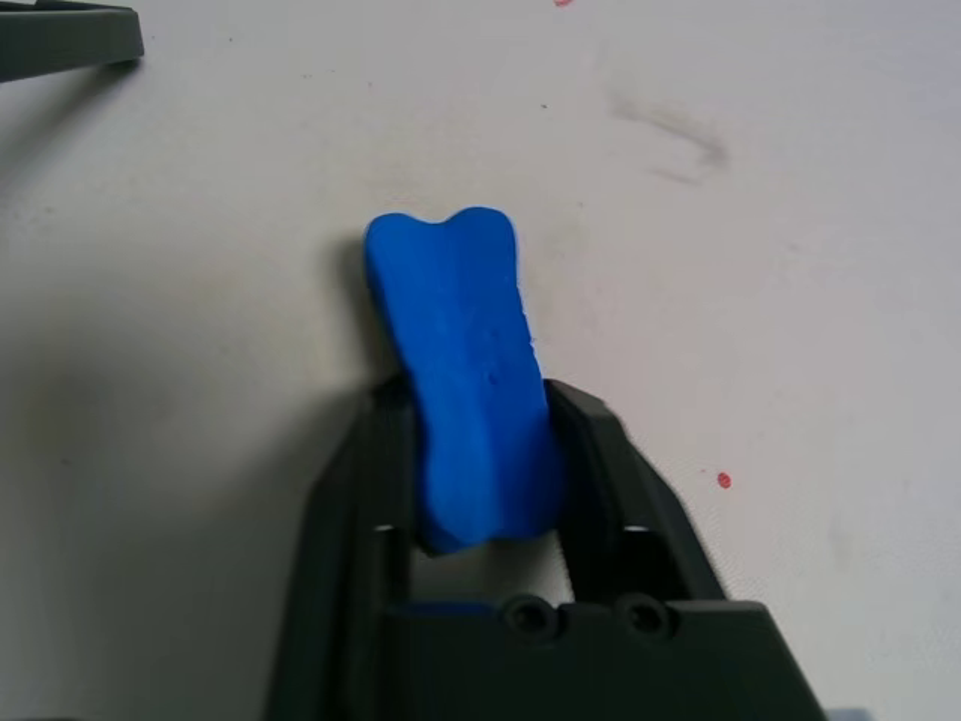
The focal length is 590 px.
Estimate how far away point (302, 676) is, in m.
0.065
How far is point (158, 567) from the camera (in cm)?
13.3
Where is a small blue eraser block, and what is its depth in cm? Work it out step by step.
Position in the image: (442, 278)
Edge pixels: (435, 225), (499, 536)
Size in pixels = sqrt((499 - 435)^2 + (536 - 225)^2) = 318 px
Physical size: about 6.8 cm
Distance from the camera = focal length * physical size / size in pixels = 590 * 6.8 / 318 = 12.6 cm
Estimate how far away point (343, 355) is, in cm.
15.0
